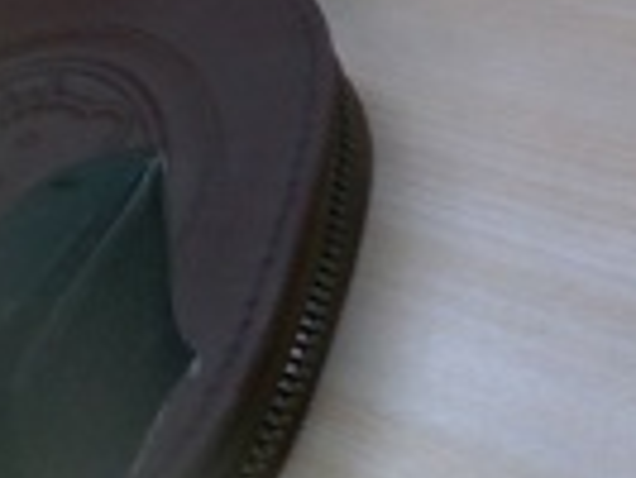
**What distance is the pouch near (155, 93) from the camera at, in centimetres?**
around 17.0 centimetres

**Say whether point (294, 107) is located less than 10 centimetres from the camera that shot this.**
no

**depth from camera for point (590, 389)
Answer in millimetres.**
around 151 millimetres

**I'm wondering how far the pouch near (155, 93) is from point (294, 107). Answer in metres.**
around 0.025 metres

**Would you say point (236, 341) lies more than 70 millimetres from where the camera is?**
yes

